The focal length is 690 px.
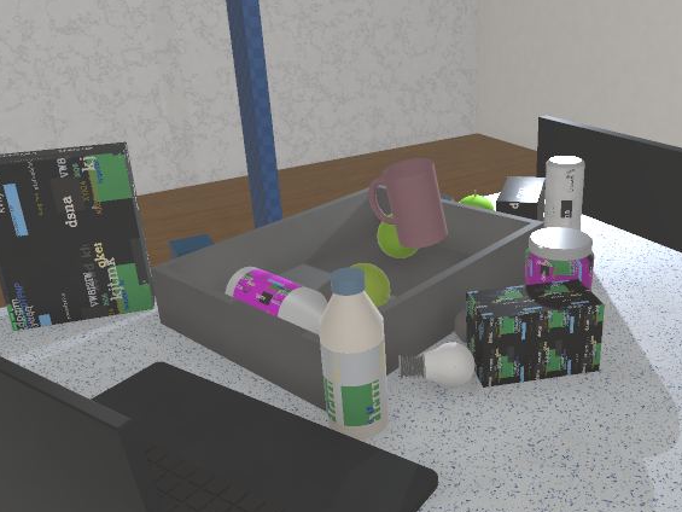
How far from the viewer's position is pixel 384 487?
0.556m

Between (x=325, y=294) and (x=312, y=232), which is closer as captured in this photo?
(x=325, y=294)

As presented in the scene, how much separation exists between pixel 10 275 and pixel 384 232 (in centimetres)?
46.7

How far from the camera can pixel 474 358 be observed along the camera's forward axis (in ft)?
2.328

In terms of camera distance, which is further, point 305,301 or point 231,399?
point 305,301

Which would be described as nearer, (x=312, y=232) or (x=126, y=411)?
(x=126, y=411)

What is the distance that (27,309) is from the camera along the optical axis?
0.882 meters

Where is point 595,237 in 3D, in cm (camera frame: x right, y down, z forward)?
(38.9, -2.8, 102.7)

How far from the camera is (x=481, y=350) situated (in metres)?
0.682

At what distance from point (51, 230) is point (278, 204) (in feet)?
6.946

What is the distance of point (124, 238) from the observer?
0.873m

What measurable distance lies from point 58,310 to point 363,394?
0.461 m

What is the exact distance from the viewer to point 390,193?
2.926 feet

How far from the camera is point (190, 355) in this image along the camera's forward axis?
2.621 feet

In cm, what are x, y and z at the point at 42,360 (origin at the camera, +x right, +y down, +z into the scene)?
(-33.4, 11.7, 81.6)

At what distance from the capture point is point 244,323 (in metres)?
0.733

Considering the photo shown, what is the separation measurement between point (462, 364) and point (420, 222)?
0.264 metres
